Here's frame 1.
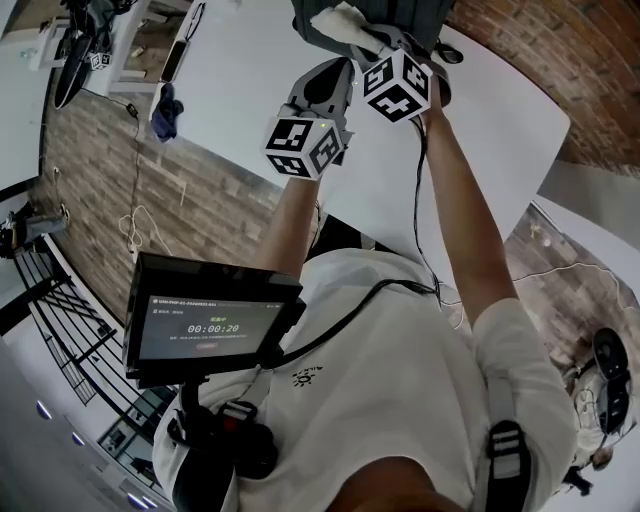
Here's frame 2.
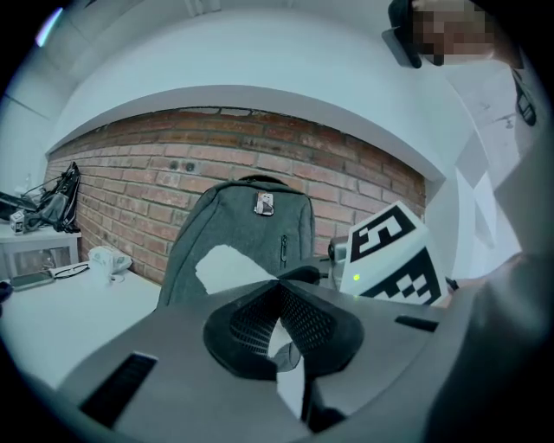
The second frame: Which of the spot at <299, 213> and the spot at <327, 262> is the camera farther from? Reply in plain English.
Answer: Probably the spot at <299, 213>.
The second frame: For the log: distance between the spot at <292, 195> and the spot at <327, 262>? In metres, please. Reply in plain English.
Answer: Just about 0.208 m.
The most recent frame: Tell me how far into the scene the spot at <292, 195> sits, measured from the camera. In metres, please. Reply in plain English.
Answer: I'd estimate 0.324 m.
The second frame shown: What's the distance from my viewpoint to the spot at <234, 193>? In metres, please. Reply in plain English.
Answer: 0.304 m from the camera.
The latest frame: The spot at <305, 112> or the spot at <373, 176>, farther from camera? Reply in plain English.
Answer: It would be the spot at <373, 176>.
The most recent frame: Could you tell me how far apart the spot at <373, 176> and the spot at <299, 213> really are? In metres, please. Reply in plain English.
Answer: ~0.385 m
